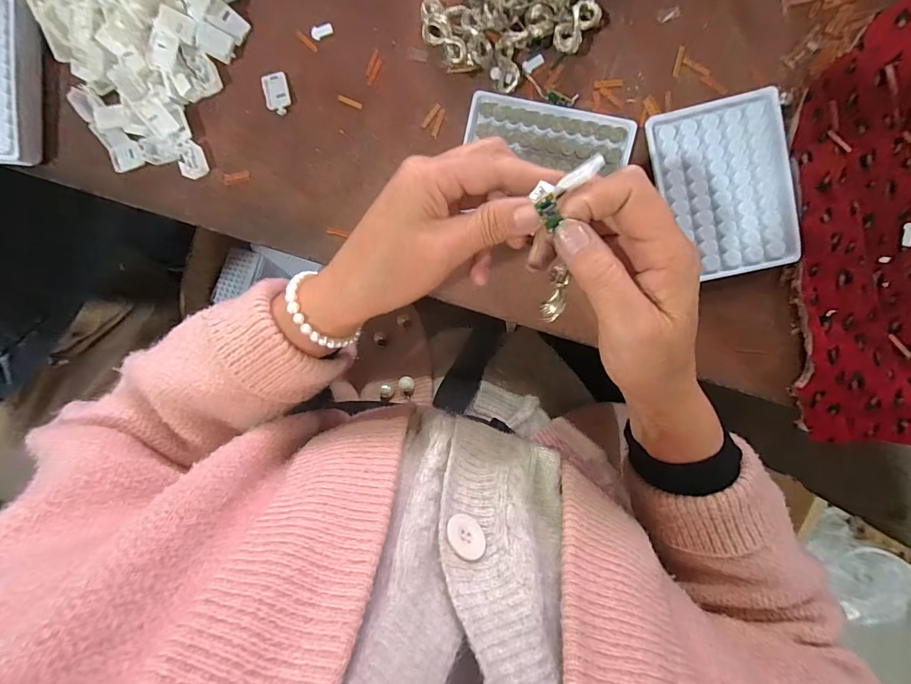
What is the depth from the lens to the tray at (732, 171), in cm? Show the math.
Opposite edges: (710, 101), (746, 273)
Real size parallel to the image plane ≈ 13.6 cm
Size in the image = √((746 - 710)² + (273 - 101)²) = 176 px
Focal length ≈ 410 px
Depth = focal length × real size / size in the image = 410 × 13.6 / 176 = 31.7 cm
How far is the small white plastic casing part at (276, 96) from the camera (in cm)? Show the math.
Opposite edges: (272, 72), (282, 115)
Real size parallel to the image plane ≈ 3.7 cm
Size in the image = √((282 - 272)² + (115 - 72)²) = 44 px
Depth = focal length × real size / size in the image = 410 × 3.7 / 44 = 34.5 cm
